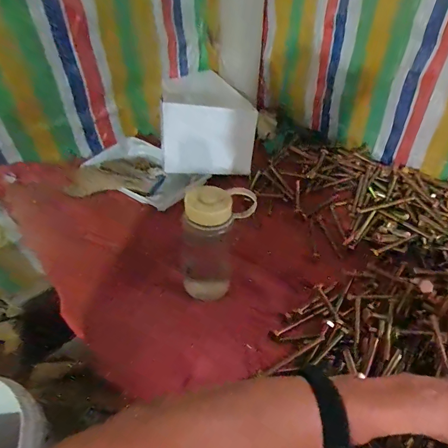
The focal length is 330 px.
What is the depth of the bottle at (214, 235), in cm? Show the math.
Edge pixels: (216, 186), (206, 301)
Physical size ≈ 14.9 cm
Size in pixels = √((216 − 206)² + (301 − 186)²) = 115 px
Depth = focal length × physical size ÷ size in pixels = 330 × 14.9 ÷ 115 = 42.8 cm
